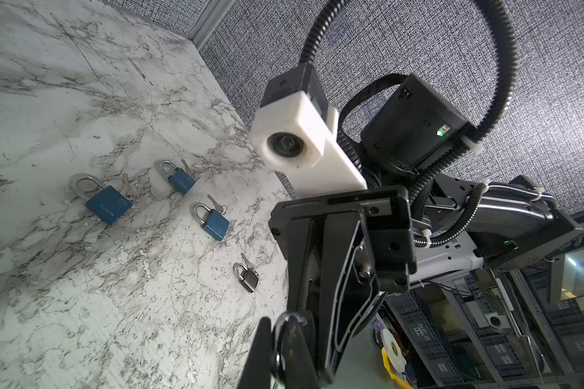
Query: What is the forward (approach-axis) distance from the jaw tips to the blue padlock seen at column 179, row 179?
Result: 29.3 centimetres.
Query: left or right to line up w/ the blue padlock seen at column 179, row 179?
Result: Left.
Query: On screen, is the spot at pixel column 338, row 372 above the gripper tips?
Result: No.
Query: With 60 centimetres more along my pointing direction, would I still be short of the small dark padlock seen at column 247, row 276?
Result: No.
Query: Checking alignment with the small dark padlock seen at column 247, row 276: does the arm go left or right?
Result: Left.
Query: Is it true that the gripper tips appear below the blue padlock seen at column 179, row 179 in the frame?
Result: Yes.
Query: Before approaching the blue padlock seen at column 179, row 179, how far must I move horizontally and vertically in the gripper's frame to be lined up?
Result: 15.9 centimetres left, 4.7 centimetres down.
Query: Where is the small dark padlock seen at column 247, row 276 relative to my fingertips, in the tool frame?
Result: 4.7 centimetres left, 20.4 centimetres down, 24.5 centimetres forward.
